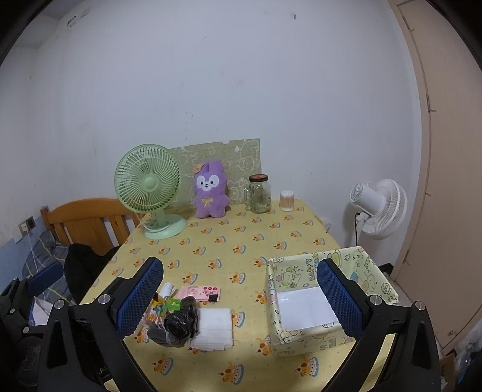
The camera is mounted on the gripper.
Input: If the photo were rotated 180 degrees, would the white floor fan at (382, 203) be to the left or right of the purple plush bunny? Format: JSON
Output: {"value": "left"}
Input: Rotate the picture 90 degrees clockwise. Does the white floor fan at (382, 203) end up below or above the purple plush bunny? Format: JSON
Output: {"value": "below"}
